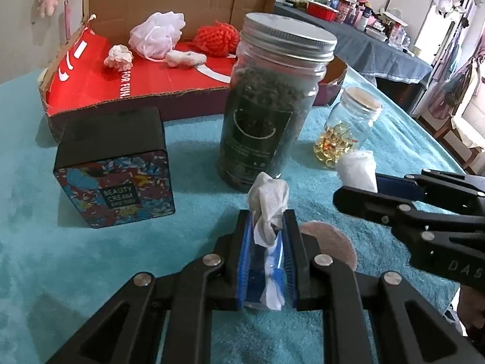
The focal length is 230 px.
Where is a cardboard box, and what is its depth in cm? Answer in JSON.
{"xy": [111, 166], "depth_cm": 9.8}
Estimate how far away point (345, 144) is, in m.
0.208
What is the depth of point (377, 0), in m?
1.431
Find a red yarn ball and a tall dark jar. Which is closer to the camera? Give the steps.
Red yarn ball: at (219, 41), depth: about 34.0 cm
Tall dark jar: at (285, 55), depth: about 10.8 cm
Depths: 10.8 < 34.0
Closer: tall dark jar
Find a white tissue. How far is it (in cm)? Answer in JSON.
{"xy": [355, 168], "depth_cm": 15.1}
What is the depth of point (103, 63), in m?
0.254
